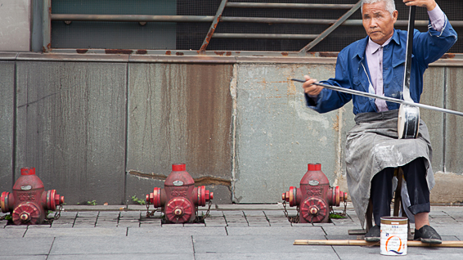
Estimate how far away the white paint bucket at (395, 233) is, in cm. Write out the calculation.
Edges: (394, 216), (394, 255)
Actual span ≈ 24.7 cm
Span in the image = 255 − 216 = 39 px
Focal length ≈ 1380 px
Depth = focal length × actual span / span in the image = 1380 × 24.7 / 39 = 874.0 cm
